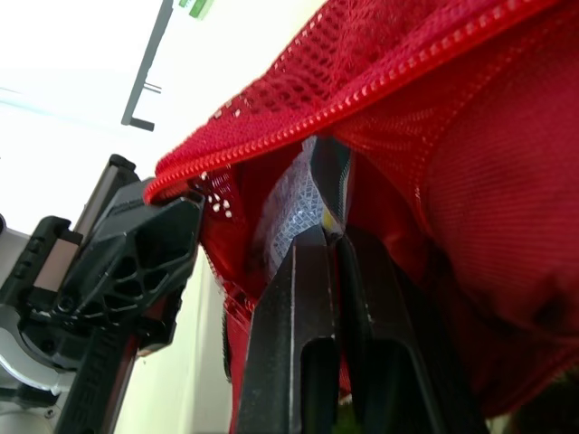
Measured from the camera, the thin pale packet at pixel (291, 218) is 4 inches away.
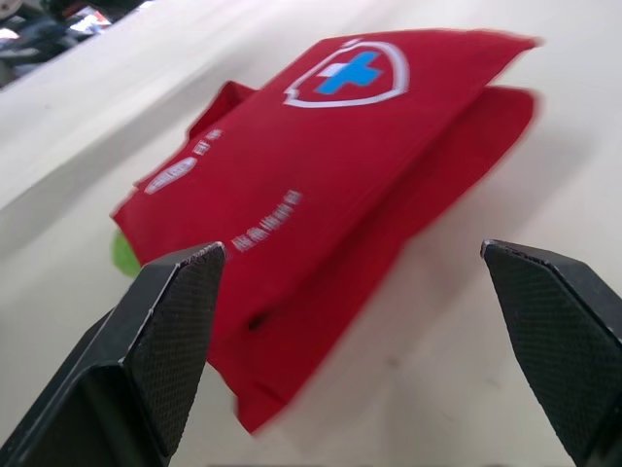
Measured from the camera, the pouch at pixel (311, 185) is 6 inches away.
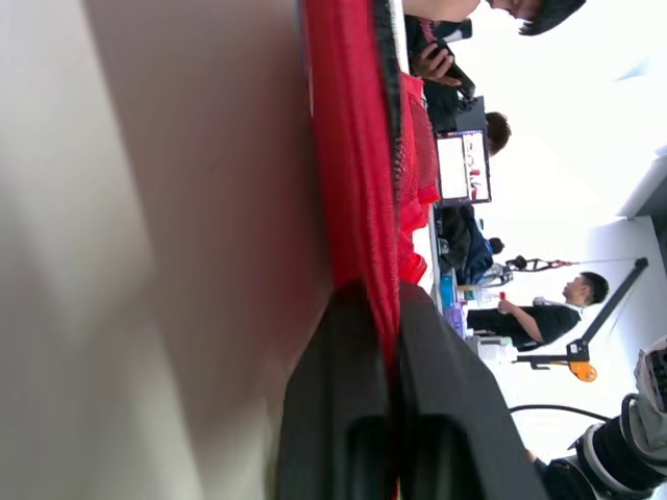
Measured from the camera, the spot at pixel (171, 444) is 3 inches away.
